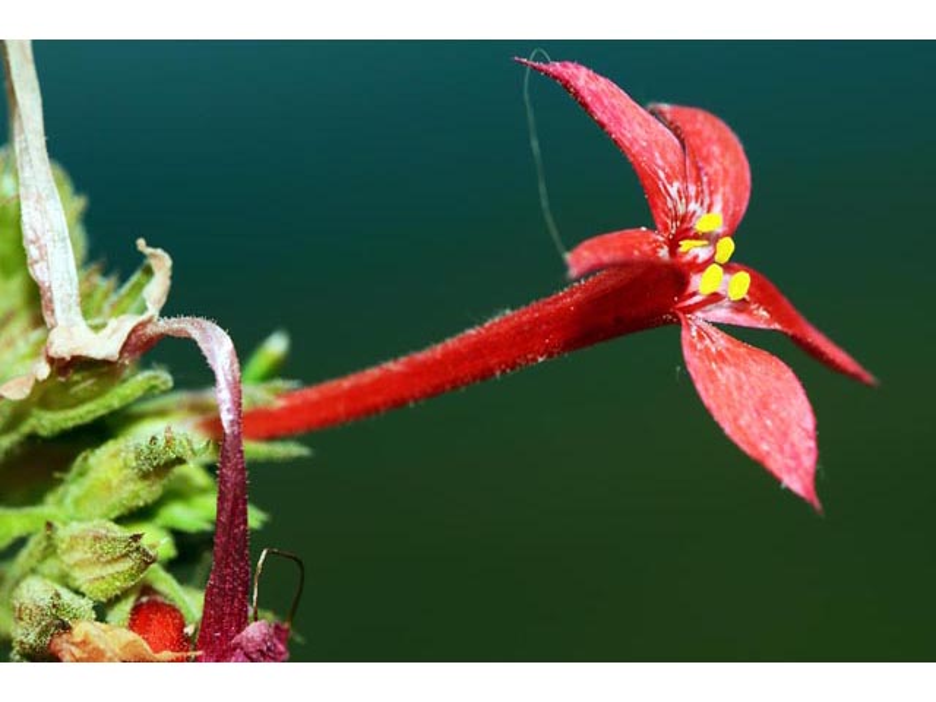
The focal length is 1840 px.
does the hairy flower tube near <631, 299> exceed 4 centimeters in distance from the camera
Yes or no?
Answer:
yes
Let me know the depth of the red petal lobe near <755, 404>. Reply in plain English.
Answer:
The picture puts the red petal lobe near <755, 404> at a depth of 7.6 centimeters.
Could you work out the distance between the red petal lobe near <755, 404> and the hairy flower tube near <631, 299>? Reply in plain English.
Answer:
The hairy flower tube near <631, 299> lies at a distance from the red petal lobe near <755, 404> of about 0.9 centimeters.
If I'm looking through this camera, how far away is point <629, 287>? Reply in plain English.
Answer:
The picture puts point <629, 287> at a depth of 8.2 centimeters.
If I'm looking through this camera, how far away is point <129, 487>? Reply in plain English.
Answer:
The distance from the camera to point <129, 487> comes out to 7.9 centimeters.
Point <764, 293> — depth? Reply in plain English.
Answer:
Looking through the camera, point <764, 293> is about 8.6 centimeters away.
